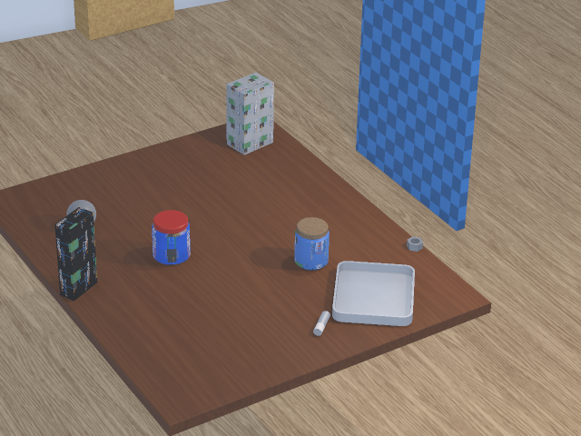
1. What distance separates the jar seen at (171, 237) from the camera? [feet] Roughly is fine. Number only.
12
2. Is the spot at (440, 251) or is the box seen at (250, 113) the farther one from the camera?
spot at (440, 251)
3. Estimate the true distance between the box seen at (250, 113) and the tray seen at (374, 293). [feet] Roughly is fine. Number only.
2
